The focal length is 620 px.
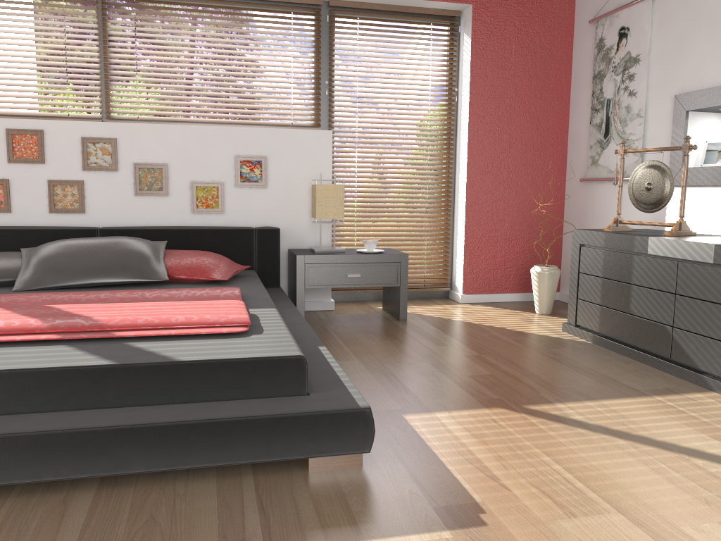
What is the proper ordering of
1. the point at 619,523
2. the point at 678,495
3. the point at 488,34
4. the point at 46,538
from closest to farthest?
the point at 46,538 → the point at 619,523 → the point at 678,495 → the point at 488,34

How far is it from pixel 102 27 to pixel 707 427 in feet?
13.0

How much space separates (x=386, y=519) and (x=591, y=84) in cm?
372

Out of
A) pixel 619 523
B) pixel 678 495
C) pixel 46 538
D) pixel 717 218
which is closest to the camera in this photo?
pixel 46 538

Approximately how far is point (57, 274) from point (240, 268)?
941mm

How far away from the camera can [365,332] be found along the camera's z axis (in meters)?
3.58

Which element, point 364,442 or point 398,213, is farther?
point 398,213

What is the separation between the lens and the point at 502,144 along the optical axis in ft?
14.8

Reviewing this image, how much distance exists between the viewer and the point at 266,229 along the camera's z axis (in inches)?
154

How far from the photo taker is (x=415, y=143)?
4.55 metres

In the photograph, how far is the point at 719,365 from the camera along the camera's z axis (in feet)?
8.48

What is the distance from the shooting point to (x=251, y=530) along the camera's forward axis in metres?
1.49

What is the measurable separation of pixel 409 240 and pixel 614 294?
1711 millimetres

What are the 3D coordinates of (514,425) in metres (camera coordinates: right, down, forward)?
(0.54, 0.54, 2.18)

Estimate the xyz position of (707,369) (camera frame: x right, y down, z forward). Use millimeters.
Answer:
(1472, 419, 2644)

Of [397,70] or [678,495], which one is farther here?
[397,70]

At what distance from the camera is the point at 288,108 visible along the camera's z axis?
14.1 ft

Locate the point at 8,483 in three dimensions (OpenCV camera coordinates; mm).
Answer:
(-898, 543, 1592)

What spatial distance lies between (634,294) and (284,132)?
2.32 metres

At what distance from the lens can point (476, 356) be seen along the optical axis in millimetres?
3092

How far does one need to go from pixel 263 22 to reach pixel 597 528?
372 cm

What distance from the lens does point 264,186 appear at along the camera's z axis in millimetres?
4045
